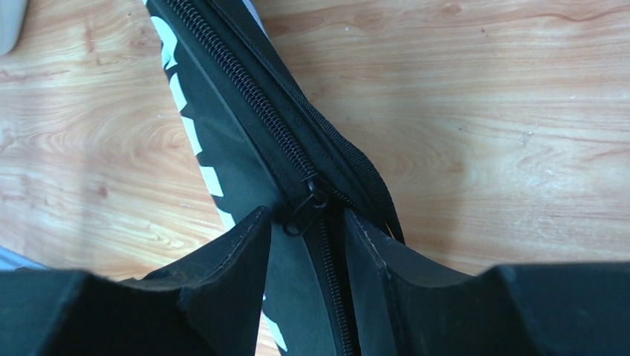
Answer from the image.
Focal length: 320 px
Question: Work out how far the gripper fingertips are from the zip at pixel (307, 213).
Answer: Roughly 0.9cm.

